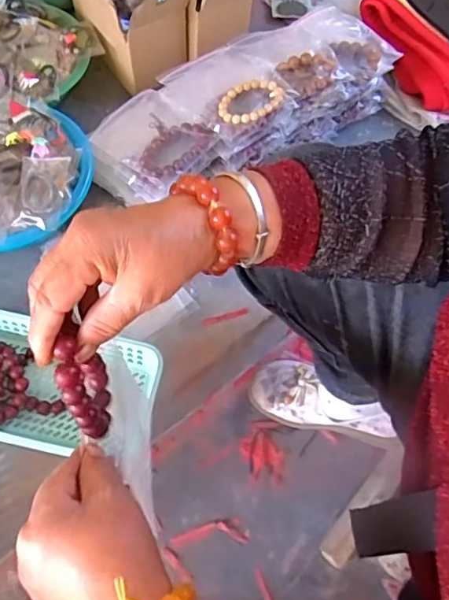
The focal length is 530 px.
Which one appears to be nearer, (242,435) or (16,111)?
(16,111)

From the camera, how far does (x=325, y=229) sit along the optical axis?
34.5cm

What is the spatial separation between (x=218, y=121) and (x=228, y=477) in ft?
1.609

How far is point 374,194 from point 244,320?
1.172ft

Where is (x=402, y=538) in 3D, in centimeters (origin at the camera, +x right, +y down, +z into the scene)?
(11.6, 15.0, 37.4)

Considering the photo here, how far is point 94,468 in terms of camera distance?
34.7cm

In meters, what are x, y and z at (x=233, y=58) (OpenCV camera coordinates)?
(0.013, -0.338, 0.686)

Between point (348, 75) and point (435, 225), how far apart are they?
40.2 centimetres

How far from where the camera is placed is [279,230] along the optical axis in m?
0.329

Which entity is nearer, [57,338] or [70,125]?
[57,338]

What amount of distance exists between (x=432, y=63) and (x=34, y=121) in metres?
0.617

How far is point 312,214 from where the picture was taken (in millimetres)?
336

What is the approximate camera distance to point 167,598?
29.1 cm

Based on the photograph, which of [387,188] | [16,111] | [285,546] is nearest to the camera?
[387,188]

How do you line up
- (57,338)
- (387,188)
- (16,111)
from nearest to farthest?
(57,338) → (387,188) → (16,111)

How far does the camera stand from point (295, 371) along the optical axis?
2.659 feet

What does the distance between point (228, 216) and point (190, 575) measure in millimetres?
581

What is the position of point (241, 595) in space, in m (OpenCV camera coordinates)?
(0.023, 0.361, 0.739)

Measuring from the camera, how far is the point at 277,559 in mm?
757

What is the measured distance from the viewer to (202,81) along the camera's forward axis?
669mm

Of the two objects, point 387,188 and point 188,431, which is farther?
point 188,431

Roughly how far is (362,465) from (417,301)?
0.432 m

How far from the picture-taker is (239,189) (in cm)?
32.5
